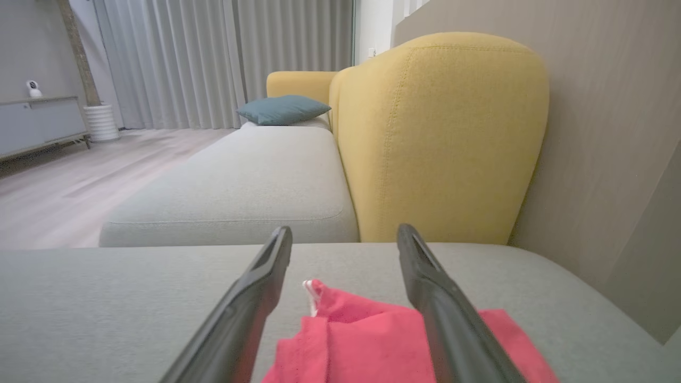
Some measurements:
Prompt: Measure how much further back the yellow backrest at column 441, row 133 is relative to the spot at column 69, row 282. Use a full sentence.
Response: In this image, the yellow backrest at column 441, row 133 is behind the spot at column 69, row 282 by roughly 12.2 cm.

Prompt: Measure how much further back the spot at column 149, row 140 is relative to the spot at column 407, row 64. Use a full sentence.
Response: In this image, the spot at column 149, row 140 is behind the spot at column 407, row 64 by roughly 241.8 cm.

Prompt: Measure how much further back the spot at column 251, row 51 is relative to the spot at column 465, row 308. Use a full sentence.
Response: In this image, the spot at column 251, row 51 is behind the spot at column 465, row 308 by roughly 310.4 cm.

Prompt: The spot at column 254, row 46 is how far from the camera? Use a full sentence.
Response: Along the camera's viewing axis, the spot at column 254, row 46 is 315.1 cm out.

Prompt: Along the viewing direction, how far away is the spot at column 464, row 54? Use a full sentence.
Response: The estimated depth of the spot at column 464, row 54 from the camera is 39.6 cm.

